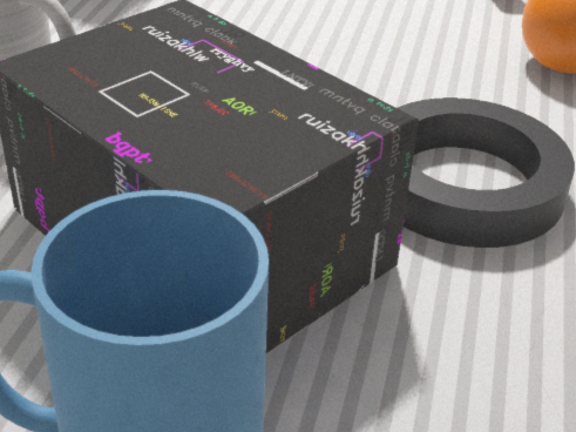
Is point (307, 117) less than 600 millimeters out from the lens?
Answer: Yes
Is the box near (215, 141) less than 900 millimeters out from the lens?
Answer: Yes
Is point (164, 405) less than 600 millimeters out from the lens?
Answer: Yes
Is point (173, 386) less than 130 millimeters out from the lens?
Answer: No
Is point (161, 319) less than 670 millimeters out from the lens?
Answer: Yes
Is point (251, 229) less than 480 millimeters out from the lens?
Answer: Yes
